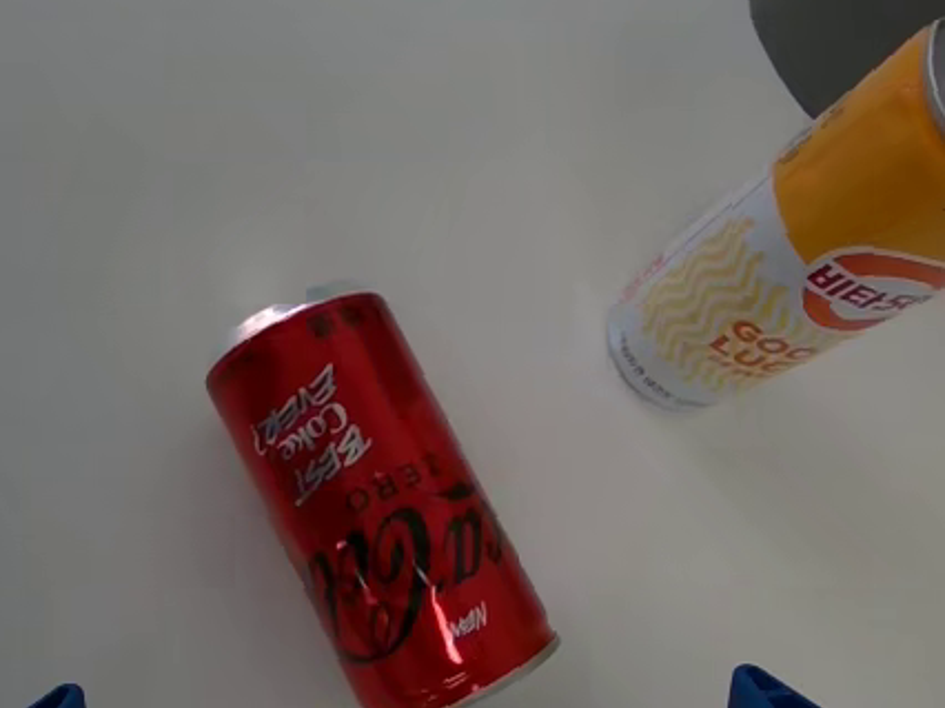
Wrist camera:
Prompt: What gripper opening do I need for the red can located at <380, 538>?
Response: 4.9 cm

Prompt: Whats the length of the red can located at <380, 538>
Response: 10.2 cm

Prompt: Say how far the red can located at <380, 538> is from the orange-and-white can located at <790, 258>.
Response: 12.1 cm

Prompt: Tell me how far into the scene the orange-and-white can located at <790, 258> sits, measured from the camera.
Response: 21.1 cm

